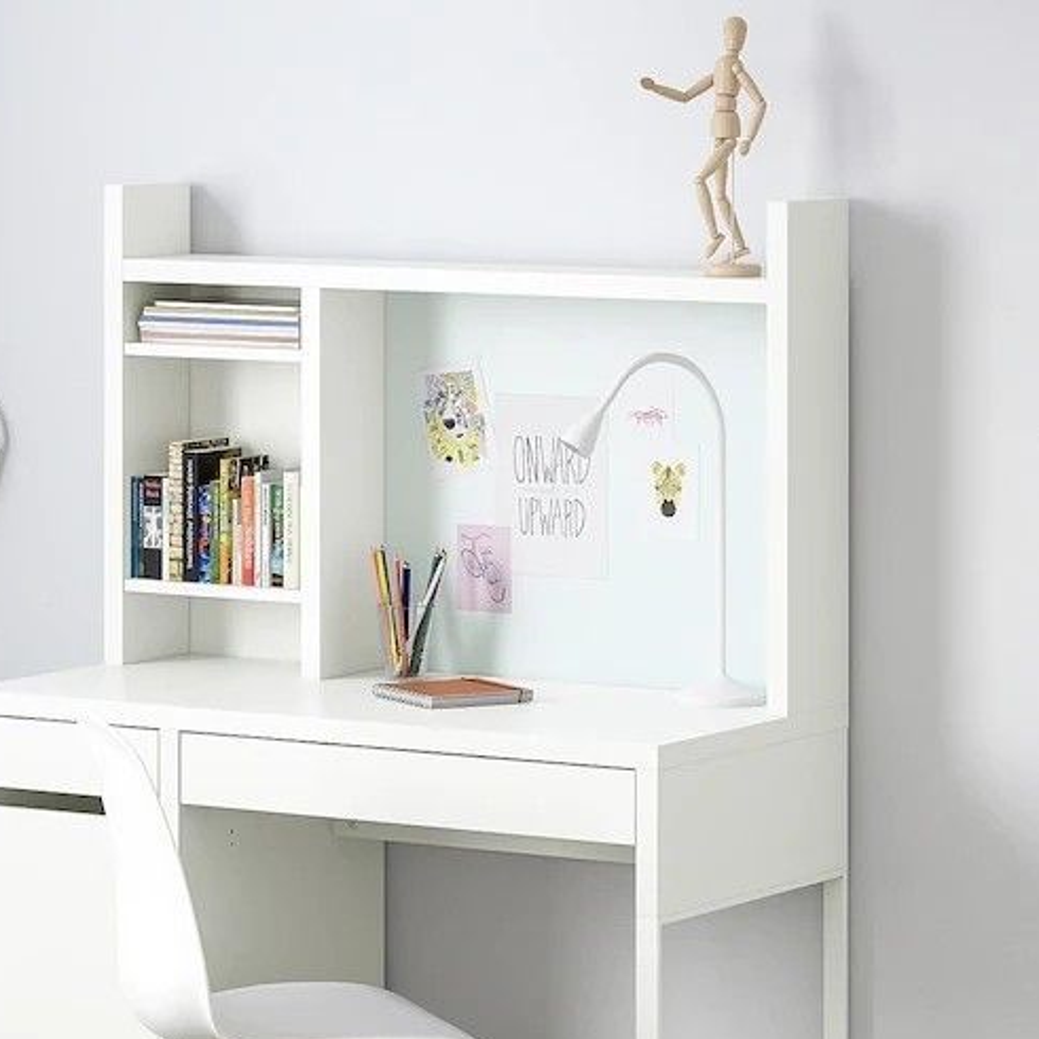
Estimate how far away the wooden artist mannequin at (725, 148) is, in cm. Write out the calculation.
Endpoints: (730, 17), (746, 272)
True size ~ 33.0 cm
Size in the image = sqrt((746 - 730)**2 + (272 - 17)**2) = 256 px
Focal length ~ 4080 px
Distance = focal length * true size / size in the image = 4080 * 33.0 / 256 = 525.9 cm
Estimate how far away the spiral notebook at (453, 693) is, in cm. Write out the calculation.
Endpoints: (375, 693), (533, 693)
True size ~ 20.9 cm
Size in the image = 533 - 375 = 158 px
Distance = focal length * true size / size in the image = 4080 * 20.9 / 158 = 539.7 cm
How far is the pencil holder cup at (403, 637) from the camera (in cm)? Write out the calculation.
Endpoints: (397, 606), (402, 677)
True size ~ 10.0 cm
Size in the image = sqrt((402 - 397)**2 + (677 - 606)**2) = 71 px
Distance = focal length * true size / size in the image = 4080 * 10.0 / 71 = 574.6 cm
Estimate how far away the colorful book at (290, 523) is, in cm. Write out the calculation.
Endpoints: (291, 470), (291, 590)
True size ~ 16.9 cm
Size in the image = 590 - 470 = 120 px
Distance = focal length * true size / size in the image = 4080 * 16.9 / 120 = 574.6 cm
